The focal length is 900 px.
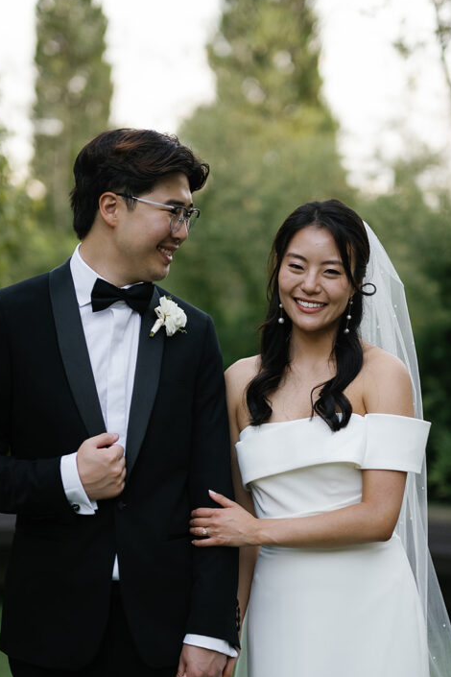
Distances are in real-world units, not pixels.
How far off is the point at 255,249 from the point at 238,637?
1045 centimetres

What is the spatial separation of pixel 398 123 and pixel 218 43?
1397cm

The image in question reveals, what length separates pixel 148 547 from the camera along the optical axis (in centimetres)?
221

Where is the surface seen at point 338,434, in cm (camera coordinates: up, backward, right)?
(-27, -251, 32)

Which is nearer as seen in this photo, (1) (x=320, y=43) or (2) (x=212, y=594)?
(2) (x=212, y=594)

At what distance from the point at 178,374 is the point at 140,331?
0.15 metres

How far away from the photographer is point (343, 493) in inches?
100

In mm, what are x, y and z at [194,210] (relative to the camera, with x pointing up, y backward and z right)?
(333, -2367, -82)

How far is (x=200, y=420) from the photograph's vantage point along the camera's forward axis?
93.6 inches

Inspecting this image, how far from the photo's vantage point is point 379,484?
247 cm

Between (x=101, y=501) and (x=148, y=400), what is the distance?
28cm

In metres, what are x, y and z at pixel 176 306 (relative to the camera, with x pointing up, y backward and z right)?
(0.08, -2.37, -0.13)

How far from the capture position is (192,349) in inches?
94.2

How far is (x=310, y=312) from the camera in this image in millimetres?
2581

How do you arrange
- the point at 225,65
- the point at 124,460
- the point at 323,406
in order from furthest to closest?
the point at 225,65, the point at 323,406, the point at 124,460

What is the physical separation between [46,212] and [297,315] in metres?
29.4

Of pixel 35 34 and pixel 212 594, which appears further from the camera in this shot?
pixel 35 34

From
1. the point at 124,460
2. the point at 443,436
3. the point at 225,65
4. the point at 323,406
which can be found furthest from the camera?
the point at 225,65

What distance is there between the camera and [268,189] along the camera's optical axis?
1322 centimetres

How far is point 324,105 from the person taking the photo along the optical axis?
30.1 metres

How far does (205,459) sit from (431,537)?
14.4 feet

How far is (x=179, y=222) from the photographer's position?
7.61ft
